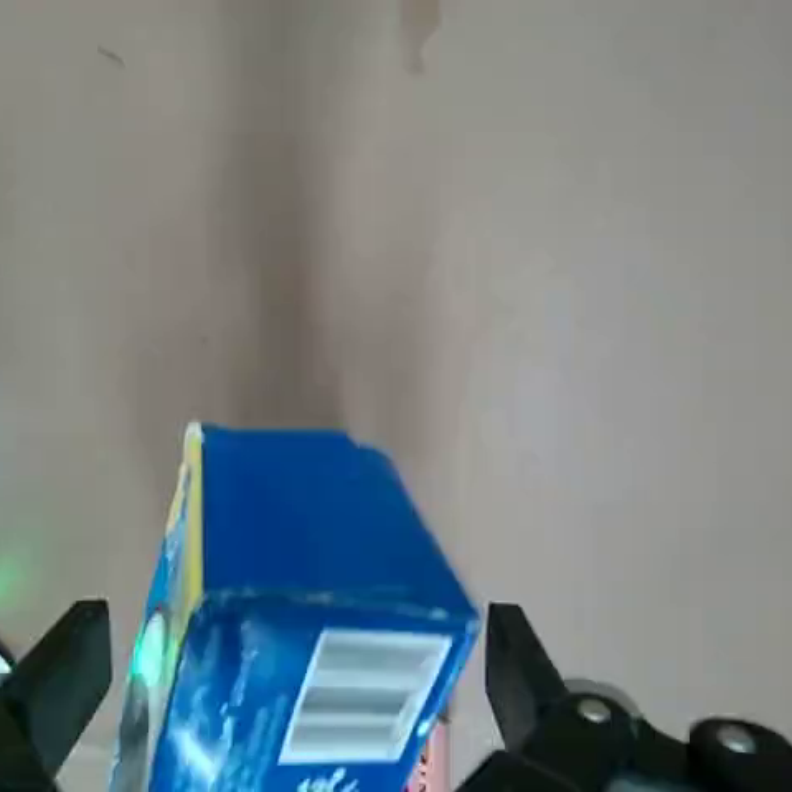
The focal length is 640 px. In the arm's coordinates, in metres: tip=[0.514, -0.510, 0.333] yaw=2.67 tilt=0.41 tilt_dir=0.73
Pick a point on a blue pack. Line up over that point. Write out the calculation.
Blue pack: pixel (306, 639)
Where the gripper would land: (302, 612)
Offset right in the picture: about 0.002 m
Offset up in the picture: about -0.001 m
Picture right, in the arm's axes = (cos(yaw), sin(yaw)) = (cos(2.67), sin(2.67)) = (-0.891, 0.454)
Picture up, in the arm's axes = (-sin(yaw), cos(yaw)) = (-0.454, -0.891)
Move = offset right * picture right + offset up * picture up = 0.002 * (-0.891, 0.454) + (-0.001) * (-0.454, -0.891) = (-0.001, 0.002) m
Goal = tip + move = (0.514, -0.510) + (-0.001, 0.002) = (0.513, -0.508) m
Length of the move = sqrt((-0.001)^2 + 0.002^2) = 0.002 m
Lined up before the move (within 0.02 m)? 0.002 < 0.02, so yes
